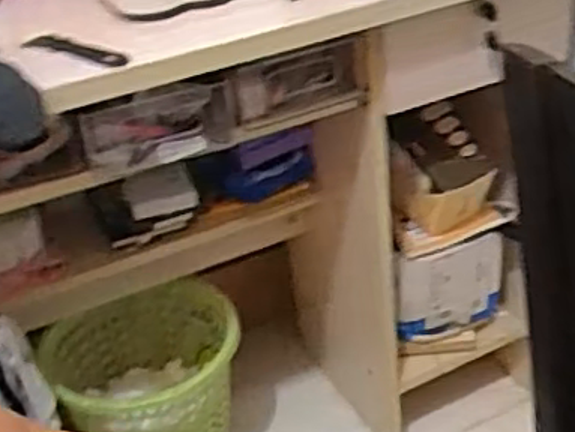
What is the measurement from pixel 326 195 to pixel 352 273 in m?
0.13

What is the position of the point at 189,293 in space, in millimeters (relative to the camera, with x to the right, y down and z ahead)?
(-140, 111, 1247)

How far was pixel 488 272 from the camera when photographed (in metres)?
1.23

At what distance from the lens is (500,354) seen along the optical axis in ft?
4.65

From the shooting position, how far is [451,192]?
1.12 metres

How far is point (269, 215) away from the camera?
3.914ft

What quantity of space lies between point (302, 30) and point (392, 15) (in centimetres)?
10.3

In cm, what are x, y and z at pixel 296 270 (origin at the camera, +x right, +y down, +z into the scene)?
(1.4, 8.6, 135.3)

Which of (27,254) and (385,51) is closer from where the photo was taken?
(385,51)

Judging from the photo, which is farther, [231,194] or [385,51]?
[231,194]

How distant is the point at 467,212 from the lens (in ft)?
3.85

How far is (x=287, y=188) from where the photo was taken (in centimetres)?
119.7

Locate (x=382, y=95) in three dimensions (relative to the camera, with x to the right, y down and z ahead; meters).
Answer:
(0.106, -0.136, 0.969)

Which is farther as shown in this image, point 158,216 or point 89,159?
point 158,216

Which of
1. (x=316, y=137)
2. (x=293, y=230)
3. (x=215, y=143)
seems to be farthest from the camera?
(x=293, y=230)

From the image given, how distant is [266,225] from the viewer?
121.0 cm

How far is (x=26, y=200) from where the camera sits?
0.87m

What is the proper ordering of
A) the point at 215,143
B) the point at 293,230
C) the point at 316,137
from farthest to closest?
the point at 293,230
the point at 316,137
the point at 215,143

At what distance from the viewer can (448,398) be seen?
1446 mm

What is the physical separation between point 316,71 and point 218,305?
1.445 feet

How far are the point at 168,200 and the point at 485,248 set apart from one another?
45.0 centimetres

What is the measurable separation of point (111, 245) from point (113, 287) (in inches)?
2.84

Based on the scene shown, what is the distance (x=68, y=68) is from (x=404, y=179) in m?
0.50
